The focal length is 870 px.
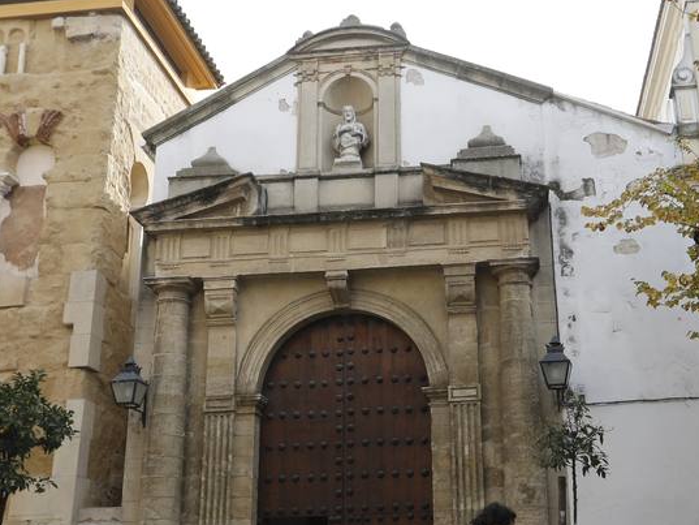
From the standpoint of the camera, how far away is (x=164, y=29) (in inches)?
621

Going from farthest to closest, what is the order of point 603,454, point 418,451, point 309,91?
point 309,91 > point 418,451 > point 603,454

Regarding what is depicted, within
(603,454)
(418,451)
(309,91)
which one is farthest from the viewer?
(309,91)

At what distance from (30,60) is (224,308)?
530cm

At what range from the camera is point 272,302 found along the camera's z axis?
12.1 m

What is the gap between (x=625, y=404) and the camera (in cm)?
1040

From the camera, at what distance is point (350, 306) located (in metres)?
11.9

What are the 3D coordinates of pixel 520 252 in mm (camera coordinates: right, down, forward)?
(2286, -131, 11249)

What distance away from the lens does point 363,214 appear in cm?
1180

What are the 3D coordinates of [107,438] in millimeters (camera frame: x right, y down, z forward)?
(-3168, 2421, 12426)

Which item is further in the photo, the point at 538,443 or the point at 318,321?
the point at 318,321

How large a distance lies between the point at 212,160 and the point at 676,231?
6501 mm

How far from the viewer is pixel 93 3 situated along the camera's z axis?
1433cm

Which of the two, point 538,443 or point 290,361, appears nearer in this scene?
point 538,443

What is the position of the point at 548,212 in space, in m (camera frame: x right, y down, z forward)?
(2.75, -0.67, 11.58)

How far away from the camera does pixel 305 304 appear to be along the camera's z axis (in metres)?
12.0

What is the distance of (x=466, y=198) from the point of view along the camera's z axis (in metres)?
11.6

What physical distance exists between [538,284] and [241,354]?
403 cm

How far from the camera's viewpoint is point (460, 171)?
11.6 m

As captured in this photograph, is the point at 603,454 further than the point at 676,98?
No

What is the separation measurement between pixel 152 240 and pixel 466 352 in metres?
4.56

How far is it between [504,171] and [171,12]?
6.71m

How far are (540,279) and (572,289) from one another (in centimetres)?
44
